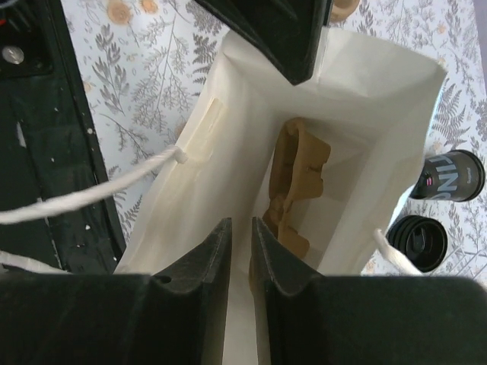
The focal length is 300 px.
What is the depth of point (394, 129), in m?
0.167
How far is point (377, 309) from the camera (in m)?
0.031
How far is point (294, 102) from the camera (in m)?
0.199
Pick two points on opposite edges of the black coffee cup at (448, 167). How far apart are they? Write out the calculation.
Real size ≈ 8.1 cm
Edge pixels: (447, 199), (449, 151)
Size in the image = √((449 - 447)² + (199 - 151)²) = 48 px
